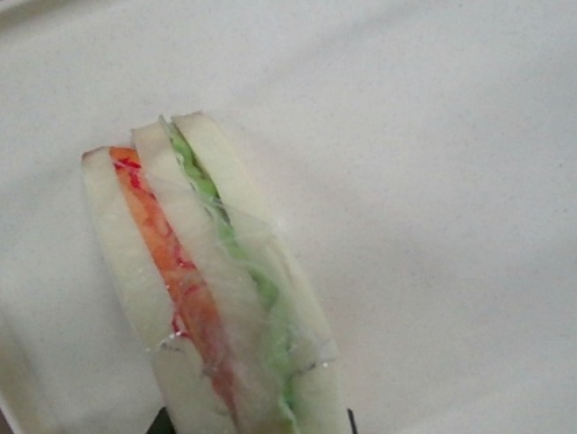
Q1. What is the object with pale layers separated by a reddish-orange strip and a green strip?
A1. It is a sandwich.

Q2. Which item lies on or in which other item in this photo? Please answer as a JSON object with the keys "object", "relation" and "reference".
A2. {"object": "sandwich", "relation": "in", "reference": "cream tray"}

Q3. depth from camera for the sandwich at <216, 341>
Report lengths in cm. Round it. Write numbers in words.
A3. twelve centimetres

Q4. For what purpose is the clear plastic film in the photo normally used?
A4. It is normally used to wrap food and keep it fresh.

Q5. Is the camera more than 40 centimetres away from the cream tray at <470, 137>? Answer yes or no.
A5. no

